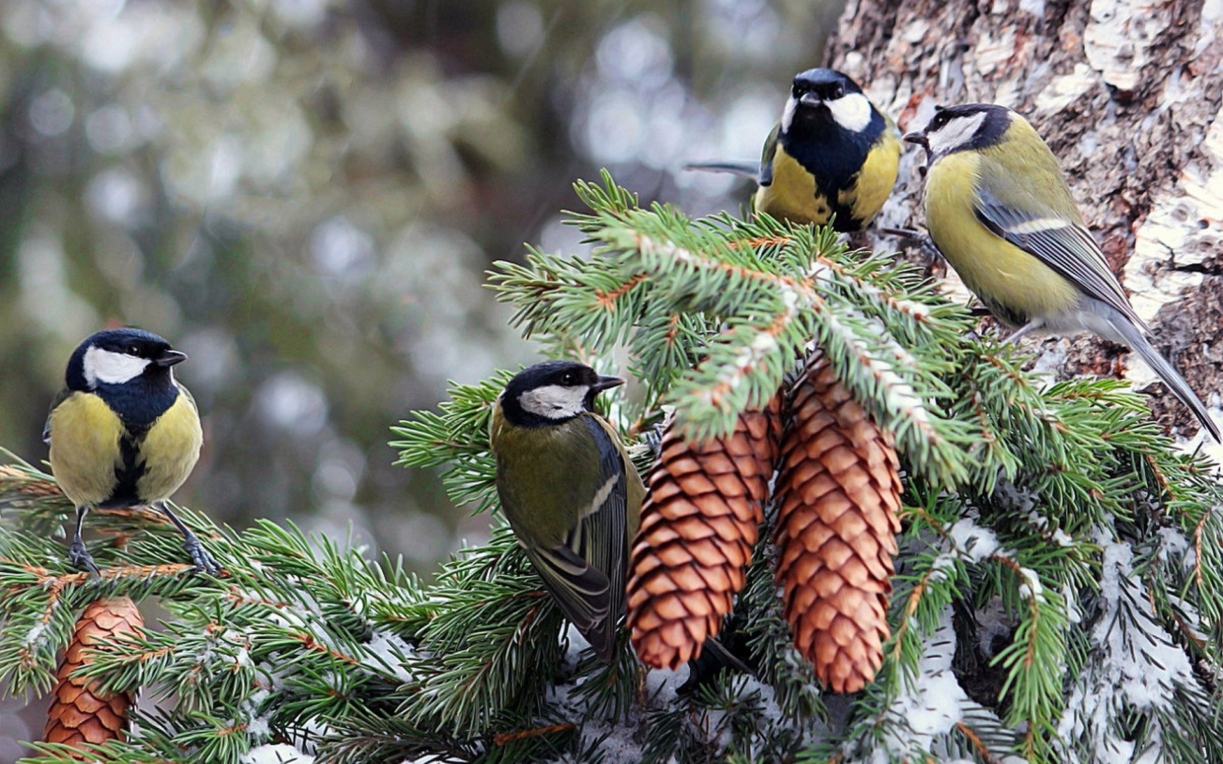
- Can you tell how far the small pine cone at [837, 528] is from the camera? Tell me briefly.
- It's 18.8 inches away.
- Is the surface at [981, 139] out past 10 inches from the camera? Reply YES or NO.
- YES
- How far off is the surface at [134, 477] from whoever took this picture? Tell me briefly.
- 27.1 inches.
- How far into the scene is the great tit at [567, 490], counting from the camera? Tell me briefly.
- Somewhere near 25.4 inches.
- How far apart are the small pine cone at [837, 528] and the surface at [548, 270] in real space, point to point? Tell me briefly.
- About 4.9 inches apart.
